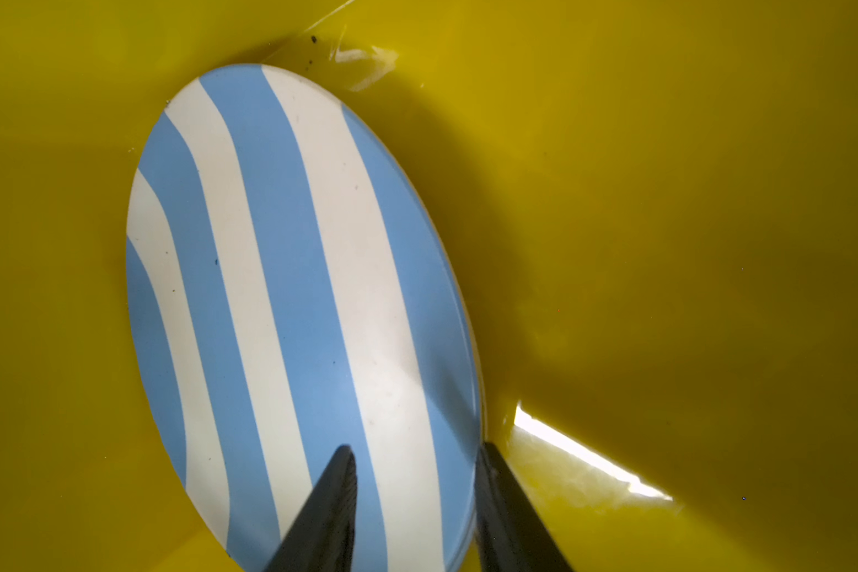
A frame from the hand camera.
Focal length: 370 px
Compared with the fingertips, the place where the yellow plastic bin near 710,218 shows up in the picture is higher.
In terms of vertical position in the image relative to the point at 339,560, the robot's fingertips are further up.
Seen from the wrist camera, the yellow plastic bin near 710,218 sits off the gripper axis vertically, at 2 inches up.
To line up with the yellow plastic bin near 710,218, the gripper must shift right.
